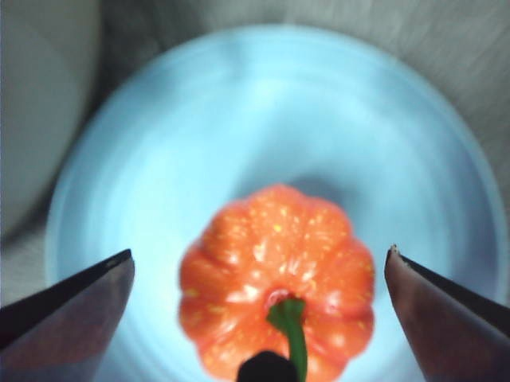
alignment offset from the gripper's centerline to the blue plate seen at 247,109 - left 0.7 centimetres; up 4.4 centimetres
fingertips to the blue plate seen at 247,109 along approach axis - 7.7 centimetres
